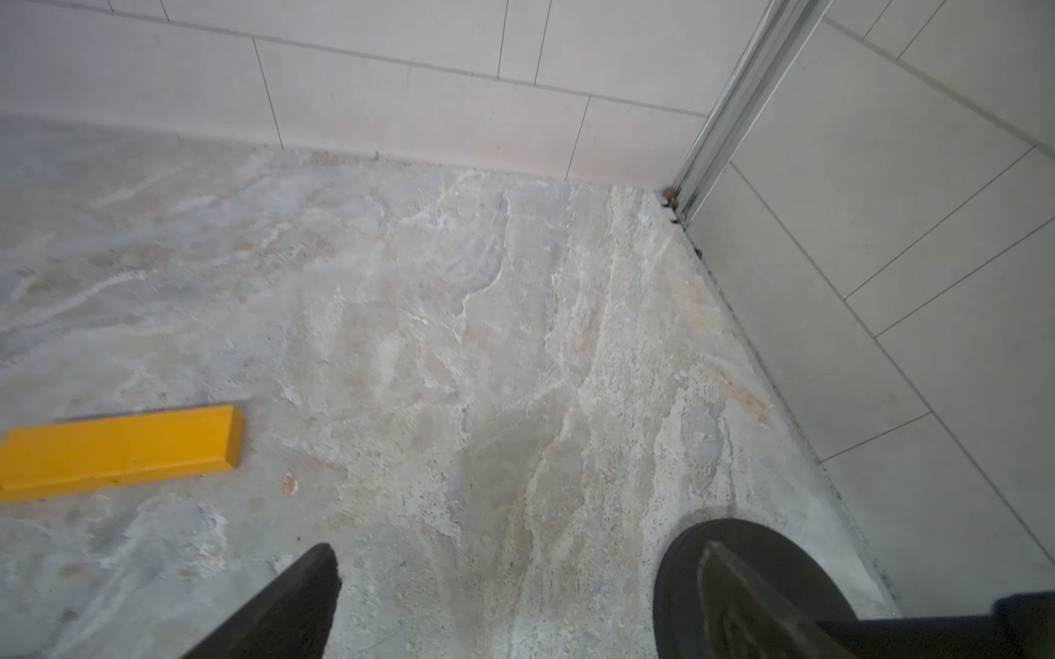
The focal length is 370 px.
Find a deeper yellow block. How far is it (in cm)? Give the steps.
Location: (82, 456)
Edges: (116, 417), (124, 485)
Span in the image = √((124 - 116)² + (485 - 417)²) = 68 px
Physical span ≈ 3.3 cm
Depth = focal length · physical span / span in the image = 370 · 3.3 / 68 = 18.0 cm
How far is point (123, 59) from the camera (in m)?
0.305
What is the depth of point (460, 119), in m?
0.389
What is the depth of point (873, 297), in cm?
27.7
